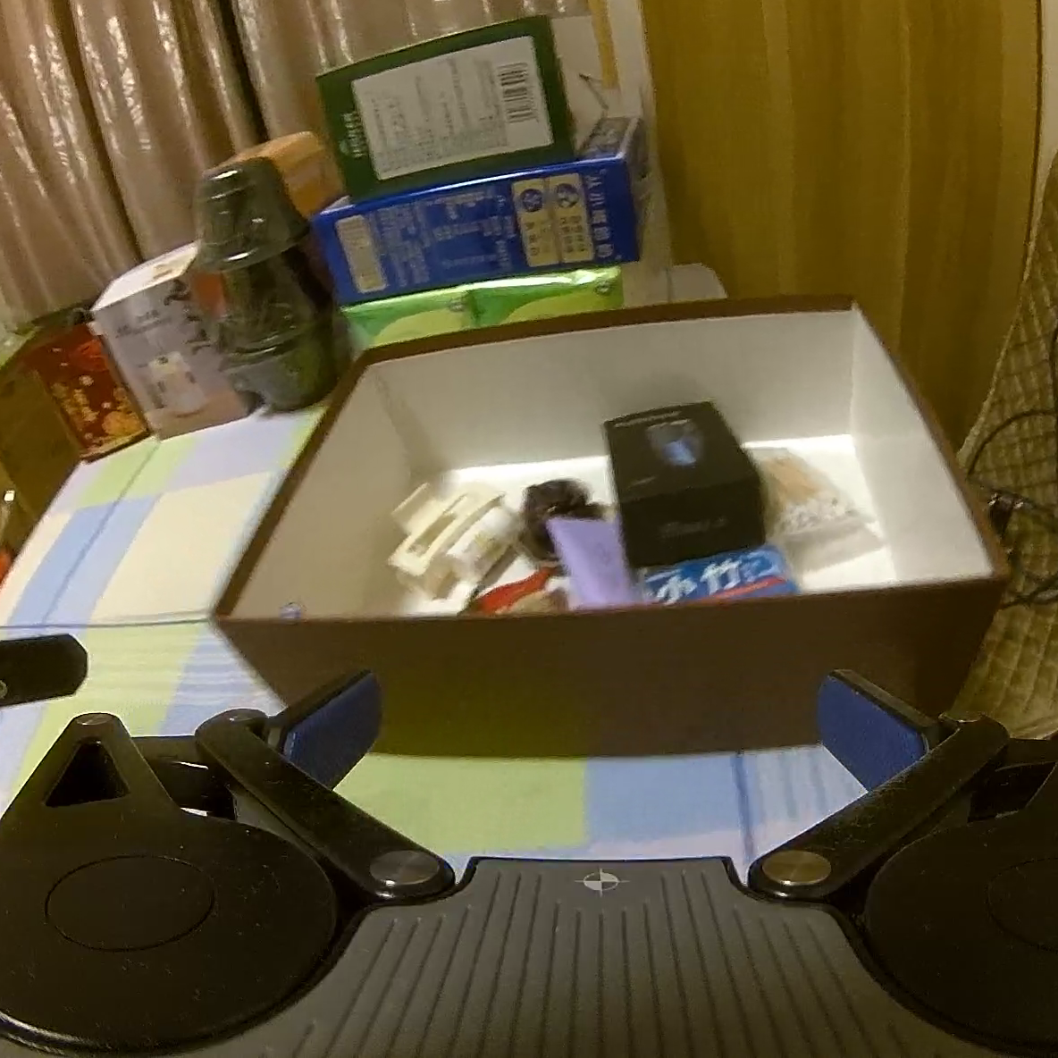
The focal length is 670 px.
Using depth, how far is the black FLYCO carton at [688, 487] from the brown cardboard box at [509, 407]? Around 174 millimeters.
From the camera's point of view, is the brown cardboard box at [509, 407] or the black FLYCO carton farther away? The brown cardboard box.
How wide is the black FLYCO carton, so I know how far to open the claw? Around 75 millimeters.
